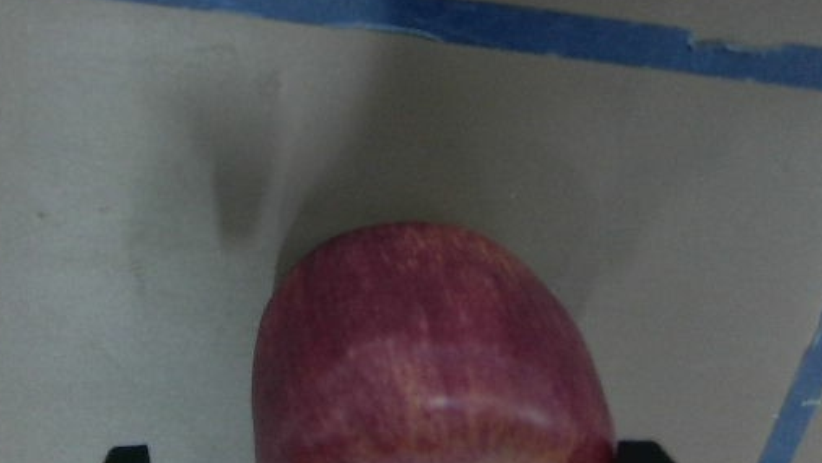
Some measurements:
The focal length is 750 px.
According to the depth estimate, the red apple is 13.0 centimeters from the camera.
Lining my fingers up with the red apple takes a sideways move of 0.8 centimeters right.
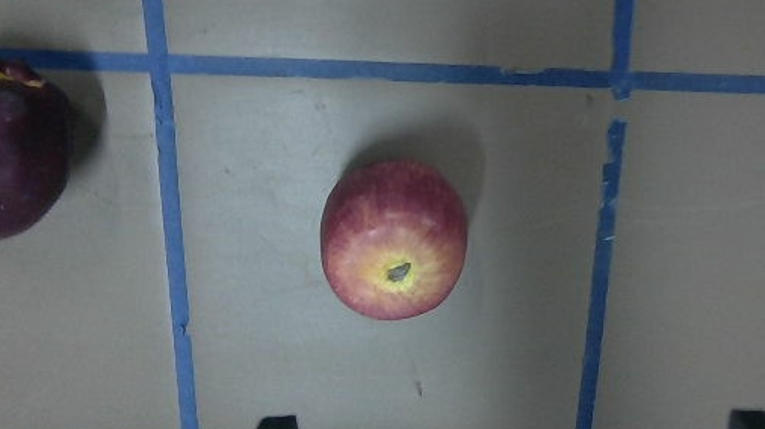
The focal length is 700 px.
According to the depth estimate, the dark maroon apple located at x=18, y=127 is 31.0 centimeters from the camera.
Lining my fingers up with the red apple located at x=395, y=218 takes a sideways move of 4.1 centimeters left.
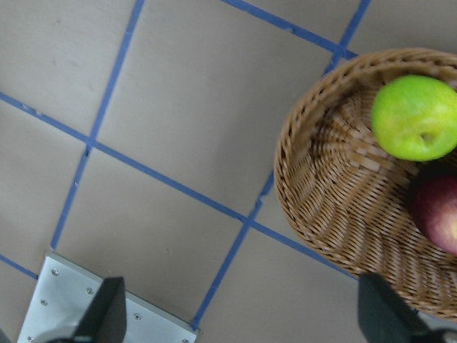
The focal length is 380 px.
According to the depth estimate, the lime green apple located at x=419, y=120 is 35.1 centimeters from the camera.
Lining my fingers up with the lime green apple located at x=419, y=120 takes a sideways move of 17.8 centimeters right.
